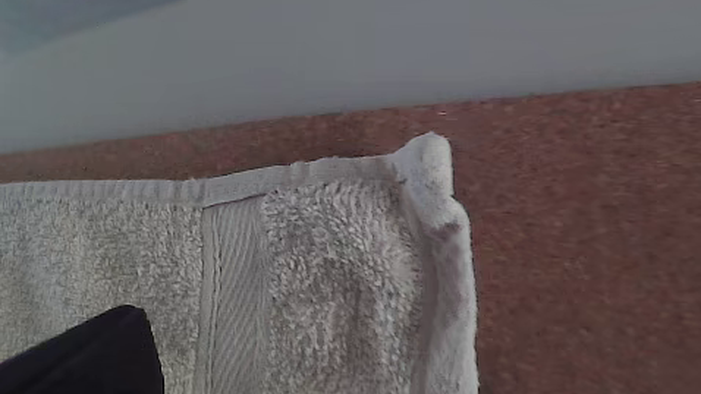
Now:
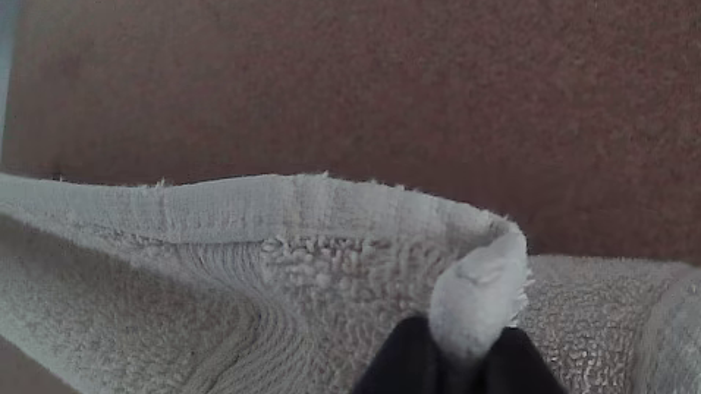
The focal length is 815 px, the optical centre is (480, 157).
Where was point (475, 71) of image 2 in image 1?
out of view
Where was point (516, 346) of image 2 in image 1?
on the gripper
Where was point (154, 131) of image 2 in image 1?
out of view
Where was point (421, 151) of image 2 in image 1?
out of view
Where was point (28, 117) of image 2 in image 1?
out of view
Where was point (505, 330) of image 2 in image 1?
on the gripper
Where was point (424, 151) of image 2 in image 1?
out of view
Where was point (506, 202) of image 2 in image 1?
out of view
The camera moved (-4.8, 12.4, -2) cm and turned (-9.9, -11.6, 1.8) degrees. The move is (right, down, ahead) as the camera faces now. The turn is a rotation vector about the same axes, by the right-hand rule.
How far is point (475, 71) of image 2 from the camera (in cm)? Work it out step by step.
In image 1: out of view, so can't triangulate
Estimated depth ≈ 26.2 cm
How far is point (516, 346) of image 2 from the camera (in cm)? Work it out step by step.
In image 1: it moves with the camera, so can't triangulate
Estimated depth ≈ 8.4 cm
